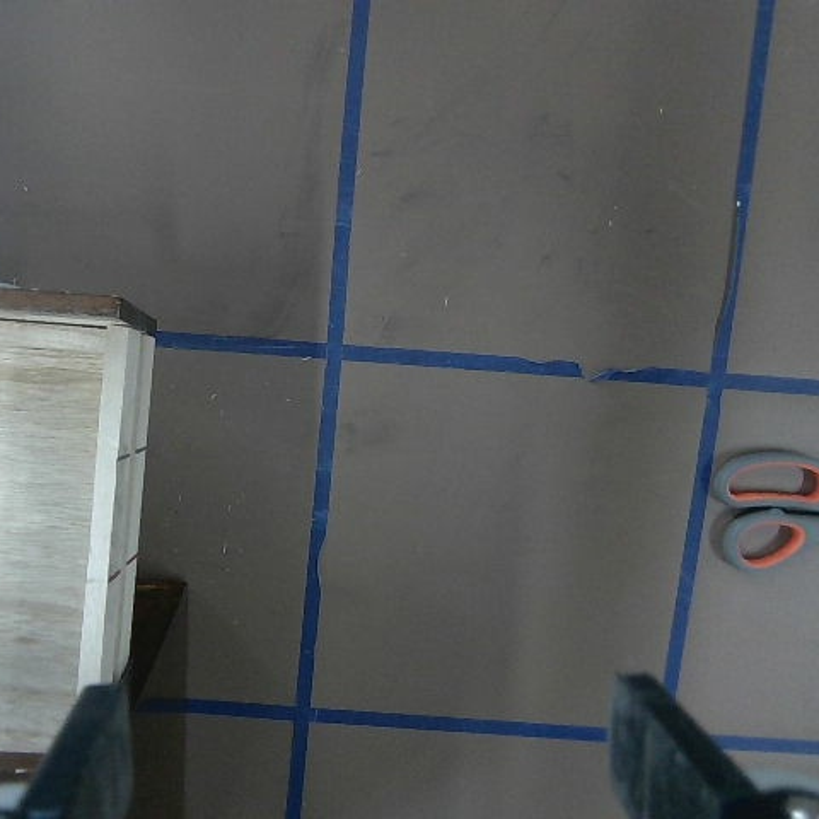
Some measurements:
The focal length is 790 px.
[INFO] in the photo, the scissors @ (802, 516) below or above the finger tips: above
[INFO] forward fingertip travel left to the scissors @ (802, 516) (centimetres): 33.4
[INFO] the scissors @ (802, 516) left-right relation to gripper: right
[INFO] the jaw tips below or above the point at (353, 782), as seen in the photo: above
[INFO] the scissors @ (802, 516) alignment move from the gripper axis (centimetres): 29.7 right; 4.2 down
